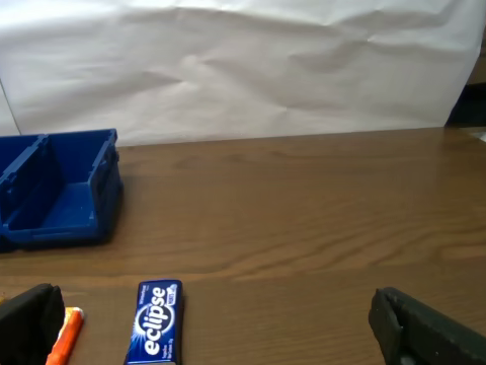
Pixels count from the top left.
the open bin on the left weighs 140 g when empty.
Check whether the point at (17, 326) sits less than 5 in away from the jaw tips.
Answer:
yes
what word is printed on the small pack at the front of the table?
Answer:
eclipse
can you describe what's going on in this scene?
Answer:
a brown tabletop is mostly empty, with a blue open bin on the left and a small blue pack near the front. part of an orange and white object shows at the lower left, next to a dark gripper finger, and another finger is on the right. a white sheet hangs behind the table.
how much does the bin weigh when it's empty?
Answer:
140 g
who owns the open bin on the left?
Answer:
i can't tell who owns the bin from the photo.
